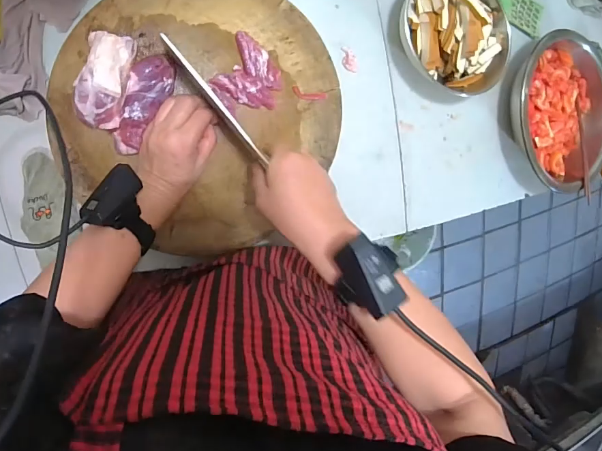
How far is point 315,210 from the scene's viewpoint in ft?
1.297

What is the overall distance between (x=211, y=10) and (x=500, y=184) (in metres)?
0.549

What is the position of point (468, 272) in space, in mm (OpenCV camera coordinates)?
(715, 209, 1688)

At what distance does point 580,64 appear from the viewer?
61.9 cm

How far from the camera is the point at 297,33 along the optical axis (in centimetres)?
48.4

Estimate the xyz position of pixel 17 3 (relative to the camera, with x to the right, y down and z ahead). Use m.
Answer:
(-0.380, -0.299, 0.412)

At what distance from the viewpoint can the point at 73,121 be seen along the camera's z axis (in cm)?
45.0

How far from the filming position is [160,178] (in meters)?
0.438

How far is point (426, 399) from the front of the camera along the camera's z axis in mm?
357

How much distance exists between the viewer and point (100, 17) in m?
0.424

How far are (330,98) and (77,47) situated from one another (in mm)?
328

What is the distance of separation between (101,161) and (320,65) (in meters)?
0.297

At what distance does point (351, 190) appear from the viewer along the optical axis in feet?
2.076

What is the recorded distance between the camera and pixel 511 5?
23.91 inches

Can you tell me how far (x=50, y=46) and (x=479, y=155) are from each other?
68.2 centimetres

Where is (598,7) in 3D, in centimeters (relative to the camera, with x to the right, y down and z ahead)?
(63.2, -42.1, 61.2)

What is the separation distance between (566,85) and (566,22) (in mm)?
211
